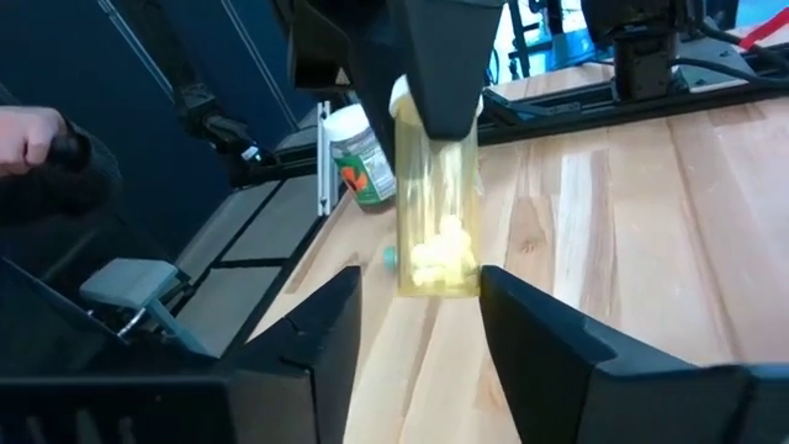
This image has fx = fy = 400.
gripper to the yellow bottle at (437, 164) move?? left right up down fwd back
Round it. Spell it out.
Zero centimetres right; three centimetres up; one centimetre forward
